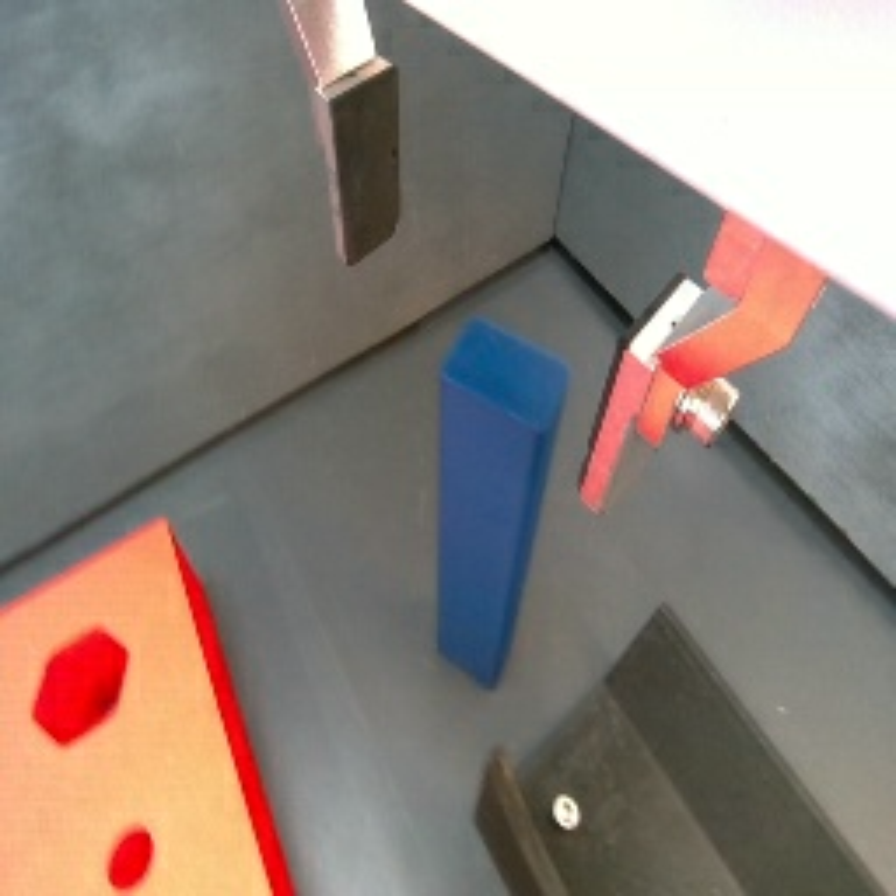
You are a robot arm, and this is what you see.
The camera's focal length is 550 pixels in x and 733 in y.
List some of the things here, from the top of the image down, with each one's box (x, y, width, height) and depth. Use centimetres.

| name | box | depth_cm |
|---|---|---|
| blue rectangular block | [438, 318, 129, 368] | 14.9 |
| red box with holes | [0, 522, 294, 374] | 19.9 |
| black metal bracket | [476, 609, 410, 287] | 23.8 |

